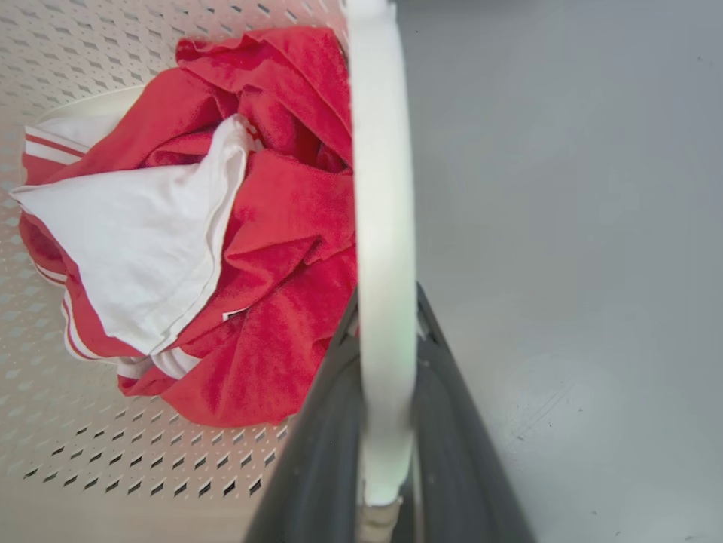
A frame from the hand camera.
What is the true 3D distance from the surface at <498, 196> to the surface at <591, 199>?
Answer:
3.7 in
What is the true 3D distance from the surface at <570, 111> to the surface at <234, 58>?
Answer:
13.3 in
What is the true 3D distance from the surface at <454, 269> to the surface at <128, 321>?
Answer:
12.2 in
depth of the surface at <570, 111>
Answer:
14.5 in
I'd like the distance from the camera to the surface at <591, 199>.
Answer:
14.6 in
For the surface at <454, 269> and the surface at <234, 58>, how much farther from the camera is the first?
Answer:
8.5 in
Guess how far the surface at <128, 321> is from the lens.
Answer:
8.3 in
